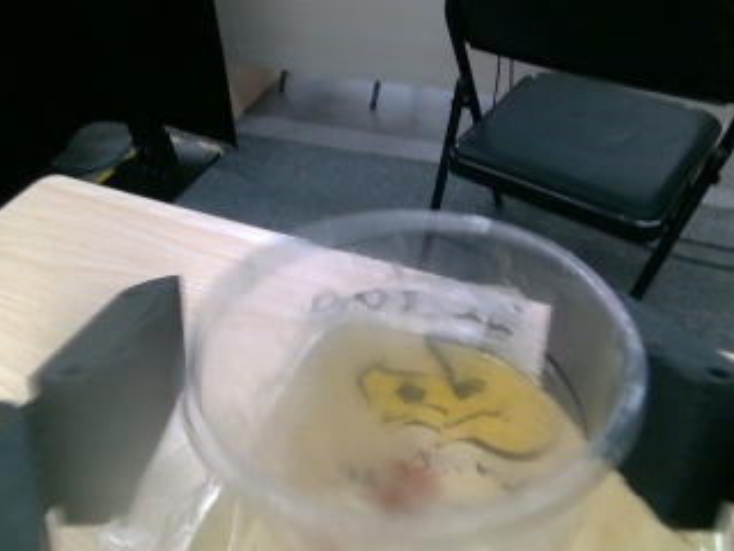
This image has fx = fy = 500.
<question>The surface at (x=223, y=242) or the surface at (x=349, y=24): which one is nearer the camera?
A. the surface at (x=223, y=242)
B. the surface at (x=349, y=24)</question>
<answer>A</answer>
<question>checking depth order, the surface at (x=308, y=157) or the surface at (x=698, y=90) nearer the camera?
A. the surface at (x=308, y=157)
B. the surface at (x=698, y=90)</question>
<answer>B</answer>
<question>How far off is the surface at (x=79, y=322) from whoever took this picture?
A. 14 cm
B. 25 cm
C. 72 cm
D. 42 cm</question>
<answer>D</answer>
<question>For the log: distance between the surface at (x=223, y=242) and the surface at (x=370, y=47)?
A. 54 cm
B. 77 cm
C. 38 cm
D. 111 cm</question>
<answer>D</answer>
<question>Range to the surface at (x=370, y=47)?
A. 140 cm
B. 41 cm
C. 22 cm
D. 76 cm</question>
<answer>A</answer>
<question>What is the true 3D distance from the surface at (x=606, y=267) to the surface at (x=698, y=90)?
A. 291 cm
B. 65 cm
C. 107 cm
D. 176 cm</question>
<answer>B</answer>
